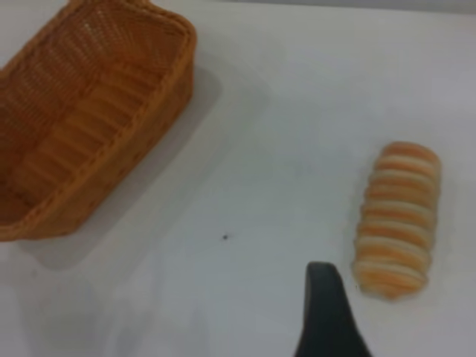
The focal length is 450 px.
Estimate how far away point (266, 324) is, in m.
0.404
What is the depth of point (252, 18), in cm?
58.9
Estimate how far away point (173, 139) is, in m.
0.524
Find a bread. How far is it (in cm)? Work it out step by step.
Position in the image: (396, 230)
Opposite edges: (386, 297), (409, 143)
Size in pixels = sqrt((409 - 386)^2 + (297 - 143)^2) = 156 px
Physical size ≈ 14.0 cm
Depth = focal length * physical size / size in pixels = 450 * 14.0 / 156 = 40.4 cm
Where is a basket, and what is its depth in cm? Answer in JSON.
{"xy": [97, 88], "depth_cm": 58.1}
